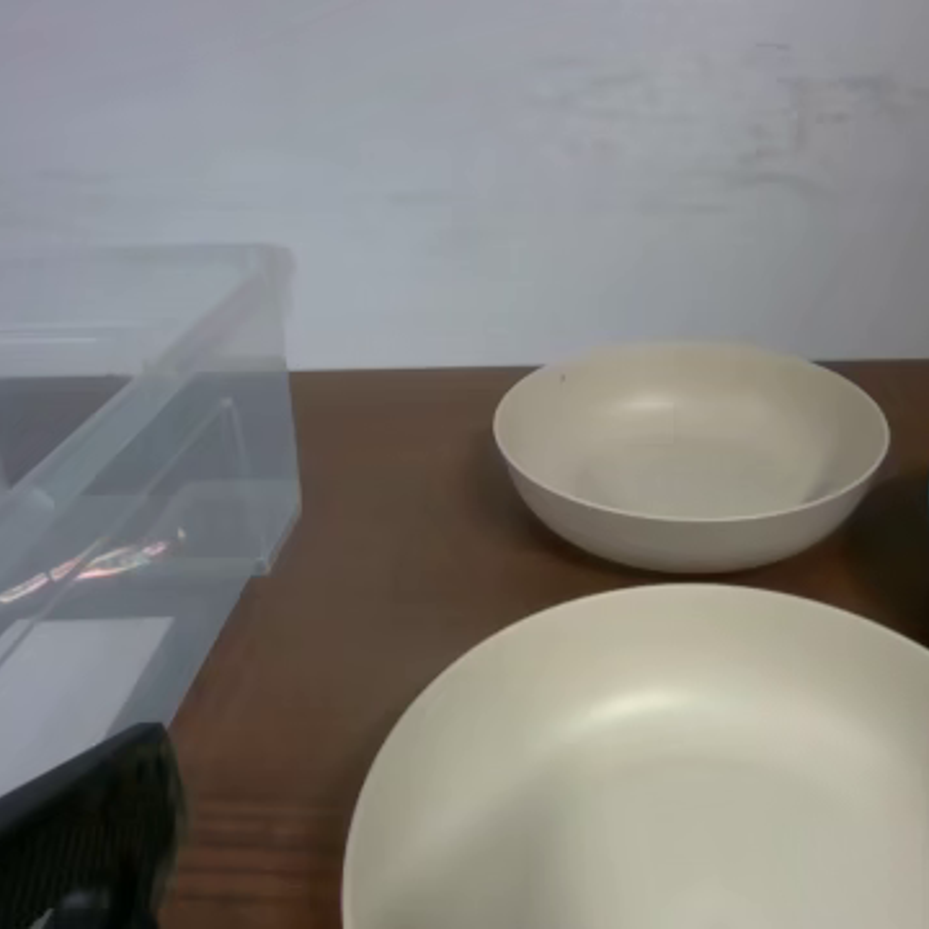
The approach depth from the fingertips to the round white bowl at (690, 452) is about 38.3 cm.
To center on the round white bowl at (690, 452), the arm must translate right.
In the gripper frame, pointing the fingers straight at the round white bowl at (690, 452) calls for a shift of 6.0 cm to the right and 13.0 cm down.
